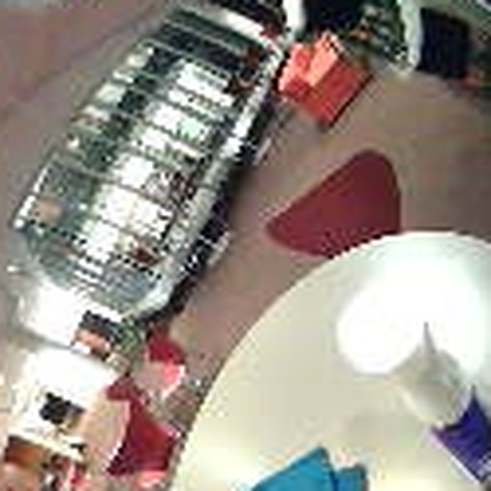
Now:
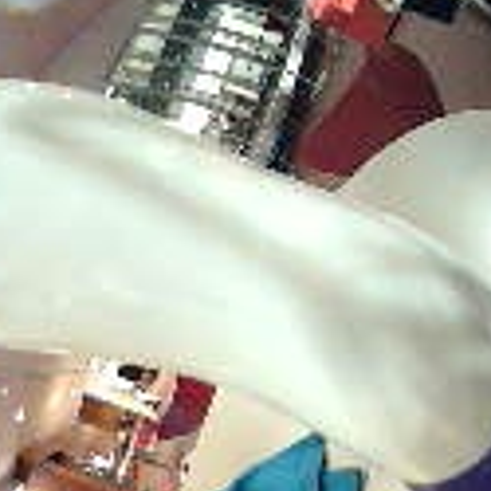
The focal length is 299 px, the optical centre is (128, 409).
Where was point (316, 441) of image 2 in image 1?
[321, 453]
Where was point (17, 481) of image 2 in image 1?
out of view
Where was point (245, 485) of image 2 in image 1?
out of view
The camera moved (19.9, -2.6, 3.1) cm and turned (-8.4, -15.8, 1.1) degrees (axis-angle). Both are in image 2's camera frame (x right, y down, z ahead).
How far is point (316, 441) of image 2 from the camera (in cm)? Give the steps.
In image 1: (321, 453)
Lens distortion: too large to triangulate
Depth by eye ≈ 29.2 cm
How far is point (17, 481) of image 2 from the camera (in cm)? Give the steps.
In image 1: out of view, so can't triangulate
Depth by eye ≈ 524.3 cm
